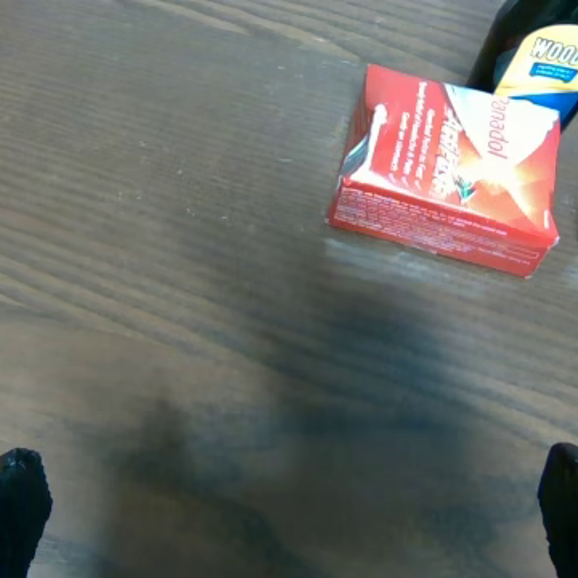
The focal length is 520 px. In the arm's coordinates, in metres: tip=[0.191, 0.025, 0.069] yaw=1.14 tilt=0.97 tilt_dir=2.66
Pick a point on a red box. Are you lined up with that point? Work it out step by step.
Red box: pixel (447, 175)
Where the gripper would land if lowered vertically: (256, 521)
Offset right in the image ~ 0.068 m
Offset up in the image ~ 0.119 m
Image right, in the arm's axes = (cos(yaw), sin(yaw)) = (cos(1.14), sin(1.14)) = (0.418, 0.909)
Image up, in the arm's axes = (-sin(yaw), cos(yaw)) = (-0.909, 0.418)
Move = offset right * image right + offset up * image up = 0.068 * (0.418, 0.909) + 0.119 * (-0.909, 0.418) = (-0.080, 0.112) m
Target = tip + move = (0.191, 0.025) + (-0.080, 0.112) = (0.111, 0.137) m
Distance to move = sqrt((-0.080)**2 + 0.112**2) = 0.138 m
Lined up (within 0.02 m)? 0.138 >= 0.02, so no
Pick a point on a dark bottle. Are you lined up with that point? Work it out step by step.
Dark bottle: pixel (557, 39)
Where the gripper would land if lowered vertically: (256, 521)
Offset right in the image ~ 0.110 m
Offset up in the image ~ 0.168 m
Image right, in the arm's axes = (cos(yaw), sin(yaw)) = (cos(1.14), sin(1.14)) = (0.418, 0.909)
Image up, in the arm's axes = (-sin(yaw), cos(yaw)) = (-0.909, 0.418)
Move = offset right * image right + offset up * image up = 0.110 * (0.418, 0.909) + 0.168 * (-0.909, 0.418) = (-0.107, 0.170) m
Target = tip + move = (0.191, 0.025) + (-0.107, 0.170) = (0.084, 0.195) m
Distance to move = sqrt((-0.107)**2 + 0.170**2) = 0.201 m
Lined up (within 0.02 m)? 0.201 >= 0.02, so no
